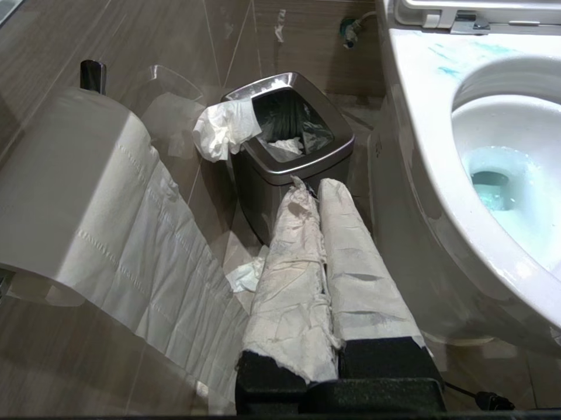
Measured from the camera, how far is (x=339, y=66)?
1033mm

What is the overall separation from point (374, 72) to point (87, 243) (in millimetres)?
1000

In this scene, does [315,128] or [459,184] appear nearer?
[459,184]

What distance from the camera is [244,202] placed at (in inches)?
28.92

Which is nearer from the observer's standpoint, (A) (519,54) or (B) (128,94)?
(B) (128,94)

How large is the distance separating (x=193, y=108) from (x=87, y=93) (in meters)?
0.384

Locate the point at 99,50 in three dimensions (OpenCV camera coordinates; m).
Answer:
(-0.156, -0.137, 0.316)

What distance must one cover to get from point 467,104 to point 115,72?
19.57 inches

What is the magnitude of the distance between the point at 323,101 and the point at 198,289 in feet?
1.506

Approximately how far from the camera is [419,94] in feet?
1.634

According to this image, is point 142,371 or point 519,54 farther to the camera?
point 519,54

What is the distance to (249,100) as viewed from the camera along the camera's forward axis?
24.48 inches

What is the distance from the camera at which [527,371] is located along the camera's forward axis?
0.674 meters

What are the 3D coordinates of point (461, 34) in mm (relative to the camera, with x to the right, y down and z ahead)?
(271, -264, 560)

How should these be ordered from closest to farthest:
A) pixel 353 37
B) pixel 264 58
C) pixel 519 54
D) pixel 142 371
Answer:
pixel 142 371, pixel 519 54, pixel 353 37, pixel 264 58

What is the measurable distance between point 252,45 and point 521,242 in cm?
75.2

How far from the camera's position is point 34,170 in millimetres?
177

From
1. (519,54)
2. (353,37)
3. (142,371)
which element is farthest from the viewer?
(353,37)

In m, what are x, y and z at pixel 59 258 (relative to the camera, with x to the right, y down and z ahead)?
(-0.101, 0.022, 0.168)

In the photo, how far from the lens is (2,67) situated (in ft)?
0.738

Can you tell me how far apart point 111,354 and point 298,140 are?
537mm

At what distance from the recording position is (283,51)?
3.358ft

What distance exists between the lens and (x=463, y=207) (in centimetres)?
39.9
